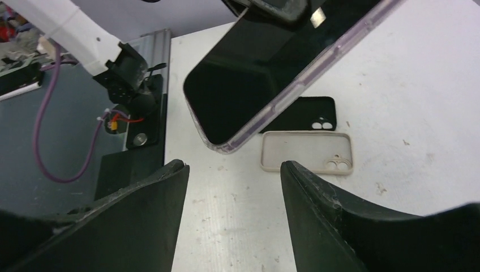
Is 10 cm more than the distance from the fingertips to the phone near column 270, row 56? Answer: Yes
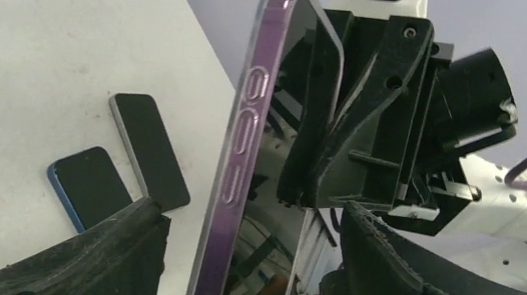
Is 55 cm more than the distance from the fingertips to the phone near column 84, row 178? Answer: Yes
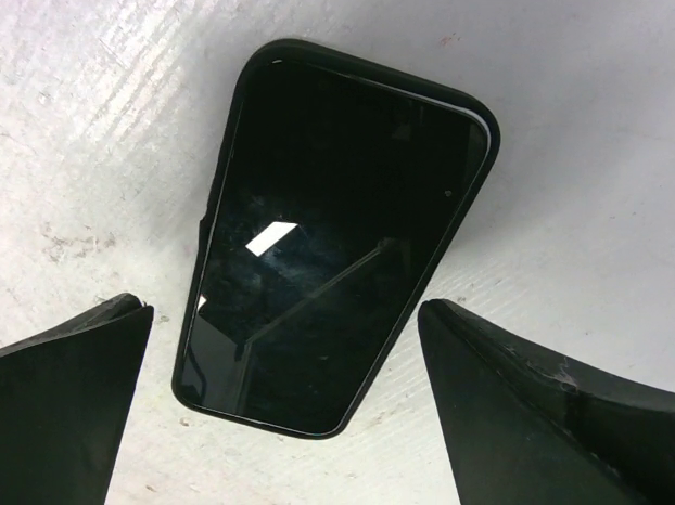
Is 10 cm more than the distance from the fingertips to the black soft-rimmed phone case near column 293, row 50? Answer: Yes
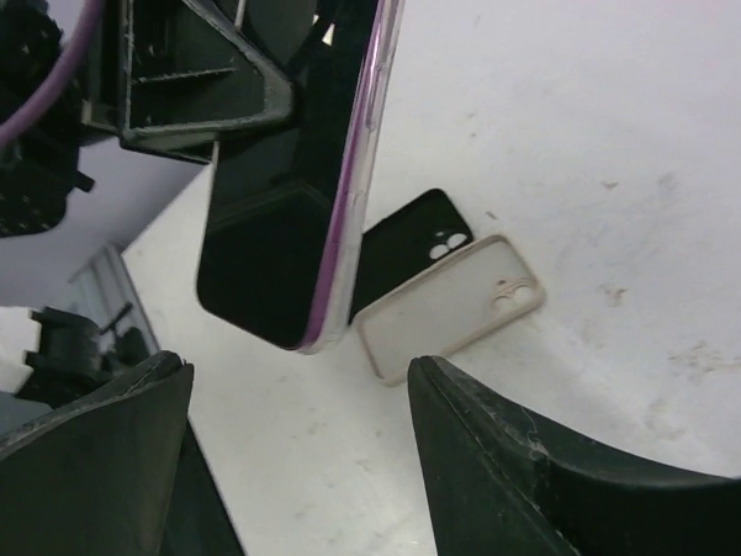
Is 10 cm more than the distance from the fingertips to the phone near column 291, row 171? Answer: Yes
